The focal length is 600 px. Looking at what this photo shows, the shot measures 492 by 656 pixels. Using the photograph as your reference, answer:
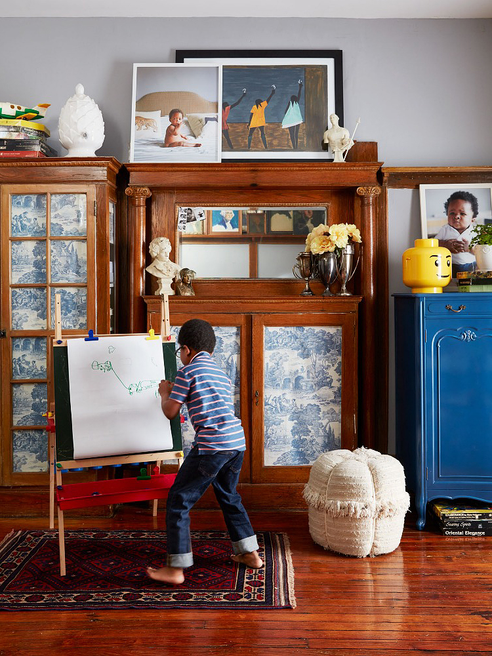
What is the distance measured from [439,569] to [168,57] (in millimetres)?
3345

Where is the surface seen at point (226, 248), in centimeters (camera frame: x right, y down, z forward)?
(-12, -51, 382)

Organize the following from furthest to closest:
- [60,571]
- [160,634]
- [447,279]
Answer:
[447,279] > [60,571] > [160,634]

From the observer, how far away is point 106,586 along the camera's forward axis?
2629 mm

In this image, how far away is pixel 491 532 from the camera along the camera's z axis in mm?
3227

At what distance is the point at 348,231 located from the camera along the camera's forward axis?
3.60m

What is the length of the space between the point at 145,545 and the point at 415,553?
4.44 feet

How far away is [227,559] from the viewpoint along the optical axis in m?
2.89

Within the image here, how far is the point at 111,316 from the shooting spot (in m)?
3.68

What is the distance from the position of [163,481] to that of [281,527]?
0.79 meters

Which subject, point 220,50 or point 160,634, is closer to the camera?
point 160,634

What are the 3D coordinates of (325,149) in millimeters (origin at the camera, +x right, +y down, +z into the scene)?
(501, -1120, 3787)

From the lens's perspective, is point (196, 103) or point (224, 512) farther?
point (196, 103)

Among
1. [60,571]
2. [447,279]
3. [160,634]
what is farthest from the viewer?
[447,279]

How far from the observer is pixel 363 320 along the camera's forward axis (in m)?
3.73

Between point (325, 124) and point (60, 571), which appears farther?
point (325, 124)

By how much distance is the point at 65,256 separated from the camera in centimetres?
353

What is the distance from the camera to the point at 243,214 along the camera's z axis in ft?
12.5

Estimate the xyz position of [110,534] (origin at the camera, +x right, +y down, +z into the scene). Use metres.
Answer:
(-0.73, 1.11, 3.23)

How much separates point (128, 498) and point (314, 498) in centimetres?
92

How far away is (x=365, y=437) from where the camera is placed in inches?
144

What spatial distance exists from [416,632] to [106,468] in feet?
6.44

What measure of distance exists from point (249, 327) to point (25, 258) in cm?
138
